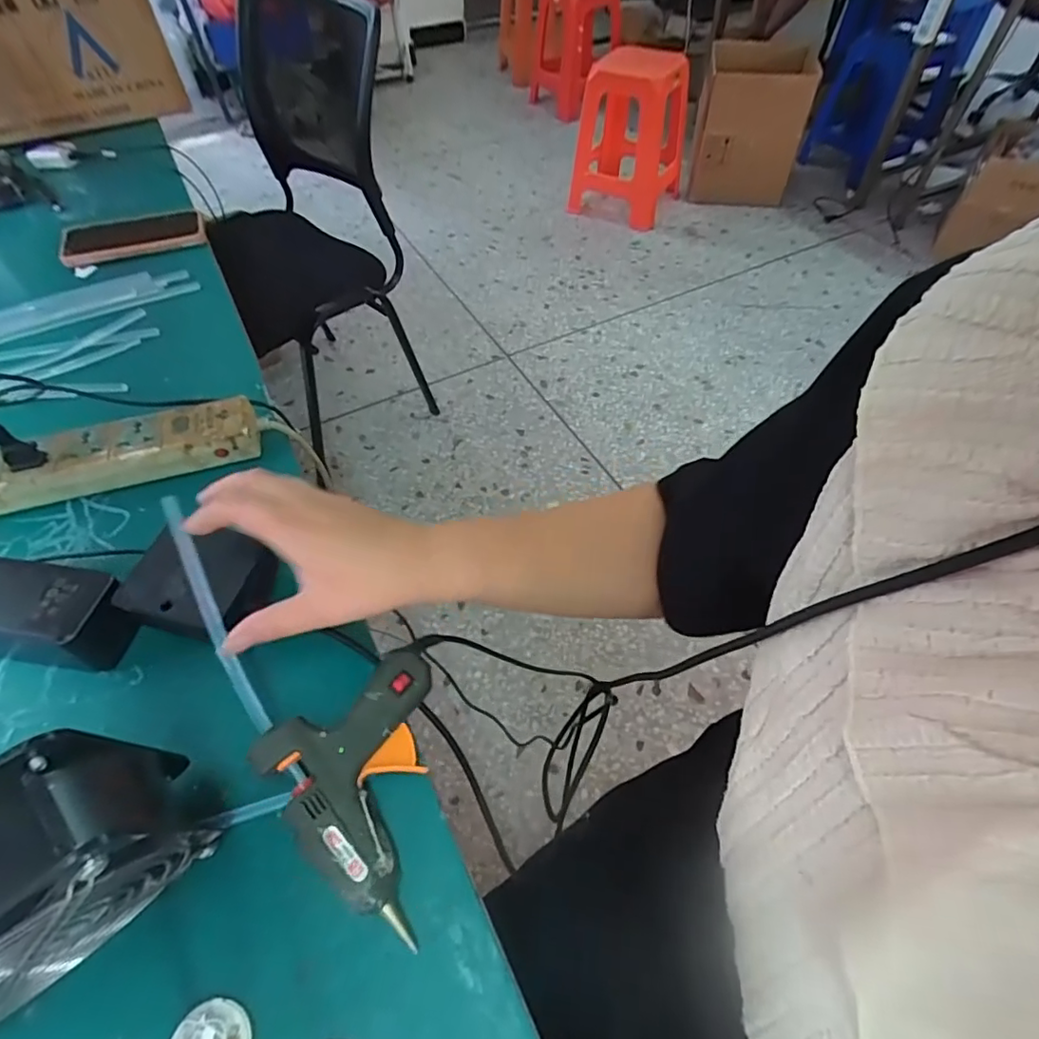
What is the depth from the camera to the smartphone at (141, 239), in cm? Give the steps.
Edge pixels: (58, 251), (204, 226)
Physical span across the line of sight ≈ 17.7 cm
Apparent span = √((204 − 58)² + (251 − 226)²) = 148 px
Focal length ≈ 560 px
Distance = focal length × physical span ÷ apparent span = 560 × 17.7 ÷ 148 = 67.0 cm
